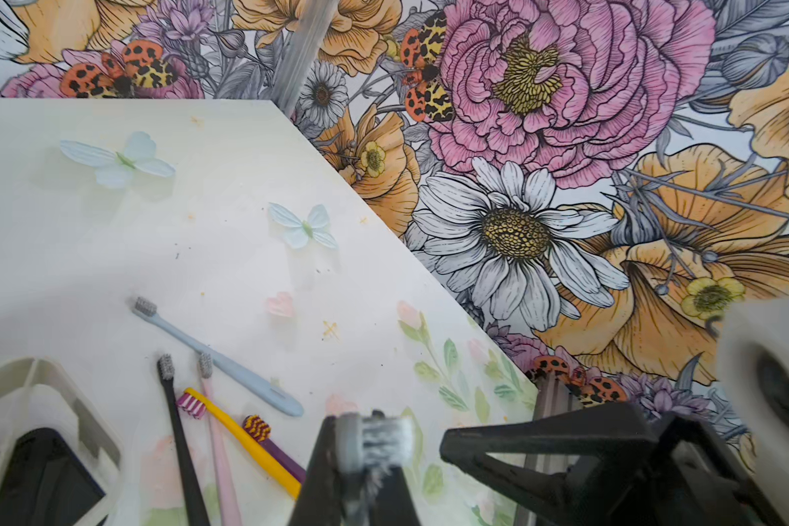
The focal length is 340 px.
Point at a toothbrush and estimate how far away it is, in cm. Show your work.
Position in the image: (286, 403)
Endpoints: (135, 303), (302, 414)
Apparent span = √((302 − 135)² + (414 − 303)²) = 201 px
True span ≈ 18.2 cm
Depth = focal length × true span / apparent span = 340 × 18.2 / 201 = 30.8 cm
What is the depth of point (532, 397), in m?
0.528
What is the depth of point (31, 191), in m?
0.333
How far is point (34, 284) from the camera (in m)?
0.286
